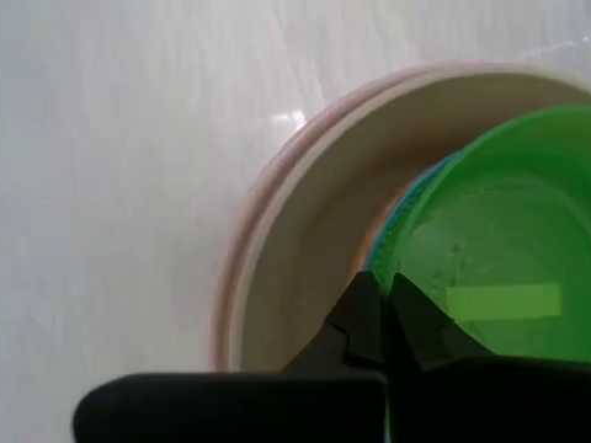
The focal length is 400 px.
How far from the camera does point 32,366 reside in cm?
19.6

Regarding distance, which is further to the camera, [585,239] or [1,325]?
[1,325]

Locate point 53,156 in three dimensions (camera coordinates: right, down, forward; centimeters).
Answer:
(-11.7, -3.1, 20.2)

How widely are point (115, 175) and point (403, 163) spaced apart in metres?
0.141

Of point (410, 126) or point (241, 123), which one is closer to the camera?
point (410, 126)

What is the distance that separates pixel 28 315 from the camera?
19.7 centimetres

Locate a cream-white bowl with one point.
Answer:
(315,211)

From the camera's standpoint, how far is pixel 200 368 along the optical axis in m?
0.204

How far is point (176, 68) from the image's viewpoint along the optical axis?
0.210 metres

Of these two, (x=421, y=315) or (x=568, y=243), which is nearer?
(x=421, y=315)

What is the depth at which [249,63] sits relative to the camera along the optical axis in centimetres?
21.5

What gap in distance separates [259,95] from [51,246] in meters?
0.127

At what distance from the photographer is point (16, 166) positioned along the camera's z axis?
200mm

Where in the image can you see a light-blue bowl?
[377,245]

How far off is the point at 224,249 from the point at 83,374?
0.089 metres

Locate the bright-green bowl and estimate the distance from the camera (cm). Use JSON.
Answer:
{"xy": [537, 257], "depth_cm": 13.1}

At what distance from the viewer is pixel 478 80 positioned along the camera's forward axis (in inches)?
5.44

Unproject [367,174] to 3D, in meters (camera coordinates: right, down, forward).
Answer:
(0.028, -0.018, 0.153)

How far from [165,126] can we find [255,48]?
0.207 feet

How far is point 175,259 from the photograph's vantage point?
8.09 inches
